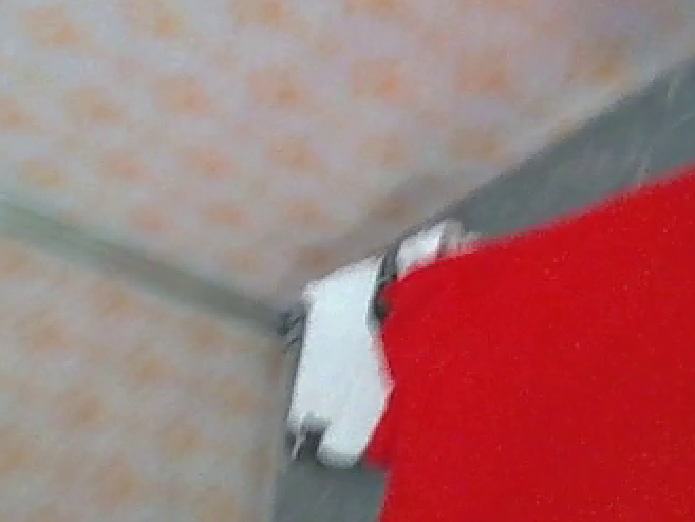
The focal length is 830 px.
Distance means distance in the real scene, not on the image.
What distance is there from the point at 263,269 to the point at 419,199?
24.6 centimetres

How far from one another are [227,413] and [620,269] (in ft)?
1.926

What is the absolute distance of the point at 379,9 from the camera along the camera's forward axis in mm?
674

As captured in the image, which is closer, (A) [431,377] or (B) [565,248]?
(B) [565,248]

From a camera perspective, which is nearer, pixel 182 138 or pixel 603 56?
pixel 603 56

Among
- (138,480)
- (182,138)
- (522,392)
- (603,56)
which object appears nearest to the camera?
(522,392)

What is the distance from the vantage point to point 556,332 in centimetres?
62.3

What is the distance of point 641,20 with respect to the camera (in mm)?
656

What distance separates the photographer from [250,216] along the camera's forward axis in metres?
0.938

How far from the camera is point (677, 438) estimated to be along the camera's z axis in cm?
50.7

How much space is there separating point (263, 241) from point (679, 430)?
0.577m

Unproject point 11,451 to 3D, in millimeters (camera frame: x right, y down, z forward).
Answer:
(-351, 199, 863)

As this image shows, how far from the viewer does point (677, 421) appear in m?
0.511

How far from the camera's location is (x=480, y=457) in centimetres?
63.9

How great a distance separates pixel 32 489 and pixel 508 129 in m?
0.606

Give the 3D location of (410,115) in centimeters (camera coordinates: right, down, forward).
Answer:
(5.9, -13.5, 77.4)

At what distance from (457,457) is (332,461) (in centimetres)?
20.8

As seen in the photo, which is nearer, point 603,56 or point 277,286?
point 603,56

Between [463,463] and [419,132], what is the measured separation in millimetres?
319

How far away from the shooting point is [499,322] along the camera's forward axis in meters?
0.674

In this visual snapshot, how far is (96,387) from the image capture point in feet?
3.100

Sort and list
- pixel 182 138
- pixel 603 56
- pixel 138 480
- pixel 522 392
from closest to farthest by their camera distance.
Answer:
pixel 522 392, pixel 603 56, pixel 182 138, pixel 138 480

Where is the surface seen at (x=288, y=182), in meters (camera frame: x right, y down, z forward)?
(-0.062, -0.081, 0.878)
